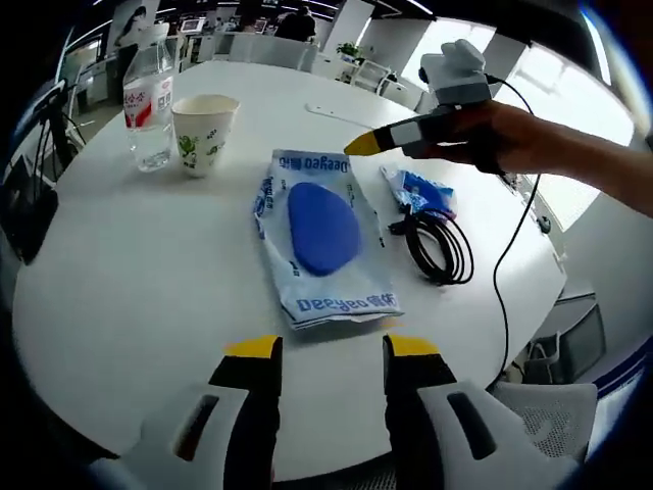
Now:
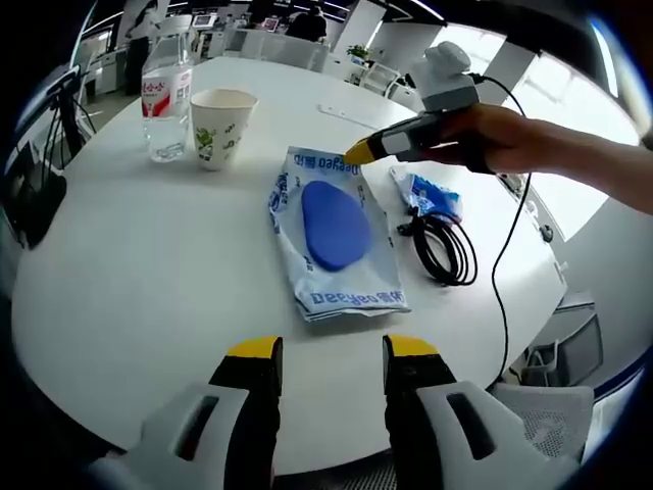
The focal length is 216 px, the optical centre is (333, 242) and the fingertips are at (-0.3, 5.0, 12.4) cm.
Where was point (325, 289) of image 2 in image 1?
[312, 295]
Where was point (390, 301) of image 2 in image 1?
[381, 305]
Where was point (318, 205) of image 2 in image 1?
[305, 208]
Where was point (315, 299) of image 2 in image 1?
[302, 306]
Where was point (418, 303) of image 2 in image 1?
[412, 305]
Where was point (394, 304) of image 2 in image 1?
[385, 308]
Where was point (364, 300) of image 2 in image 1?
[353, 305]
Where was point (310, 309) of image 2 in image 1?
[296, 317]
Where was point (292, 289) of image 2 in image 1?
[278, 296]
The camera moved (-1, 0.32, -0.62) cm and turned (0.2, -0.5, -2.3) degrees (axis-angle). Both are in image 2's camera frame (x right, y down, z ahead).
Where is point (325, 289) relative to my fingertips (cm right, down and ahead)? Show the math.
Match in image 1: (312, 295)
Lens distortion: small
With the camera's turn undone = (312, 295) rotated by (-0.2, 0.5, 2.3) degrees = (312, 295)
Disparity in x = 312 - 325 = -13 px
Pixels from centre = 312 - 333 = -21 px
Depth = (focal length * move right - pixels from centre * move ahead) / disparity = (216 * (-1) - (-21) * (-0.62)) / (-13) = (-216 - 13.02) / (-13) = -229.02 / (-13) = 17.6 cm
Right of the camera = (x - centre x) * depth / focal length = (325 - 333) * 17.6 / 216 = -0.7 cm
Down from the camera = (y - centre y) * depth / focal length = (289 - 242) * 17.6 / 216 = 3.8 cm
From the fingertips = (right, down, depth) - fingertips = (-0.7, 3.8, 17.6) - (-0.3, 5.0, 12.4) = (-0.4, -1.2, 5.2) cm
Is that point where the fingertips would close? no
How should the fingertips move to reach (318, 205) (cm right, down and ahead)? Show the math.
Match in image 1: (305, 208)
Lens distortion: small
With the camera's turn undone = (305, 208) rotated by (-0.2, 0.5, 2.3) degrees = (308, 208)
Disparity in x = 308 - 318 = -10 px
Pixels from centre = 308 - 333 = -25 px
Depth = (focal length * move right - pixels from centre * move ahead) / disparity = (216 * (-1) - (-25) * (-0.62)) / (-10) = (-216 - 15.5) / (-10) = -231.5 / (-10) = 23.1 cm
Right of the camera = (x - centre x) * depth / focal length = (318 - 333) * 23.1 / 216 = -1.6 cm
Down from the camera = (y - centre y) * depth / focal length = (205 - 242) * 23.1 / 216 = -4.0 cm
From the fingertips = (right, down, depth) - fingertips = (-1.6, -4.0, 23.1) - (-0.3, 5.0, 12.4) = (-1.3, -9.0, 10.7) cm
Is that point where the fingertips would close? no
